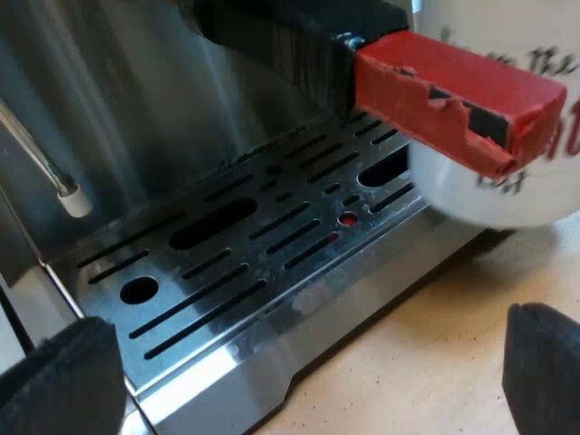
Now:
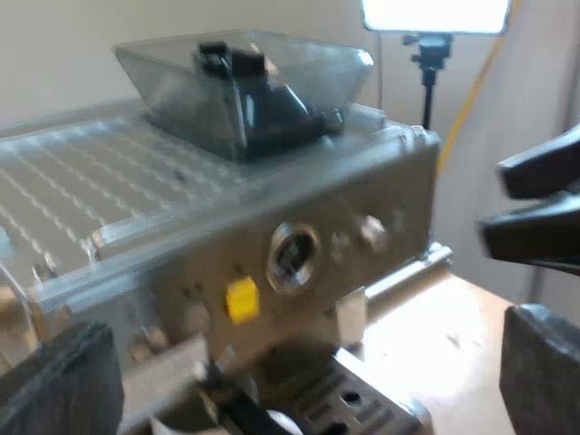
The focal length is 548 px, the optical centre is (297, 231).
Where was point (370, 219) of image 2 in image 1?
out of view
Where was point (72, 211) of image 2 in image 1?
out of view
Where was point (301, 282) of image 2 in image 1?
out of view
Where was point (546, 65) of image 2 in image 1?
out of view
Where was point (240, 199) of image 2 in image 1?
out of view
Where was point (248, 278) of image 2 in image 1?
out of view
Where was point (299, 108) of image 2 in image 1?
out of view
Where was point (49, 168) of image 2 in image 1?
out of view
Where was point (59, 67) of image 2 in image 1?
out of view
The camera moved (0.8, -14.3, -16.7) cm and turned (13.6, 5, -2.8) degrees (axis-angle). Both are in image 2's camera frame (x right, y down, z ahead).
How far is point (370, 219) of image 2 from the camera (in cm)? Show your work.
In image 1: out of view, so can't triangulate
Depth ≈ 38.5 cm
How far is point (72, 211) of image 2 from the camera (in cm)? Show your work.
In image 1: out of view, so can't triangulate
Depth ≈ 31.1 cm
